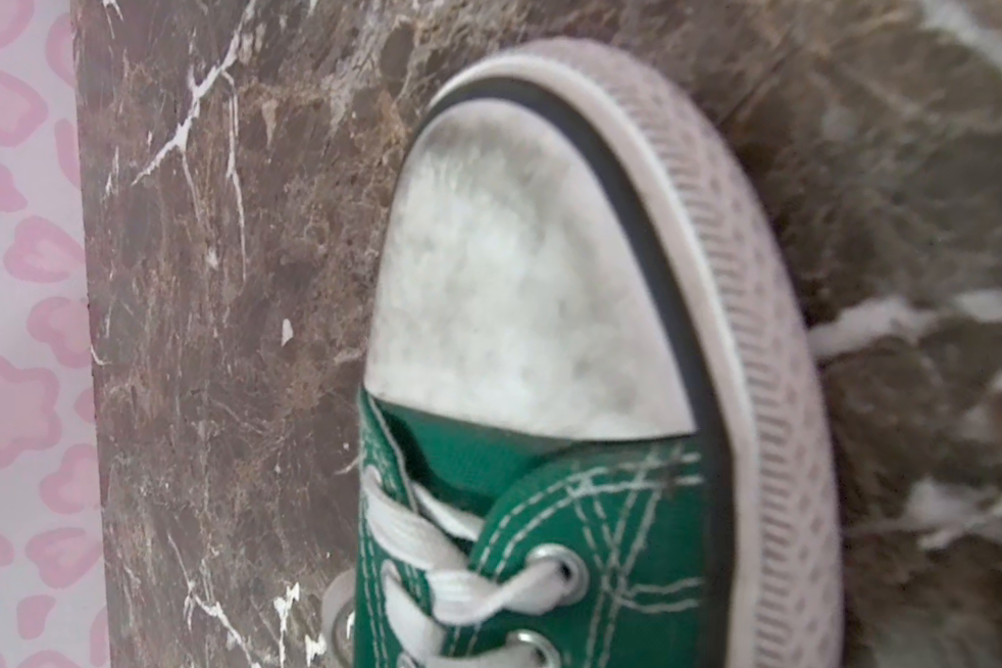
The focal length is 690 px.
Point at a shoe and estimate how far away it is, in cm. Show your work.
Position in the image: (593, 593)
Edge pixels: (361, 506), (840, 626)
Size in pixels = sqrt((840 - 361)**2 + (626 - 506)**2) = 494 px
Actual size ~ 8.0 cm
Distance from the camera = focal length * actual size / size in pixels = 690 * 8.0 / 494 = 11.2 cm
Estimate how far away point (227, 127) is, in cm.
29.0
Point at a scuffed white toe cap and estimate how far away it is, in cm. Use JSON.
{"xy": [517, 329], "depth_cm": 10.1}
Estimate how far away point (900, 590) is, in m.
0.099
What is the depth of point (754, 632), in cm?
9.3
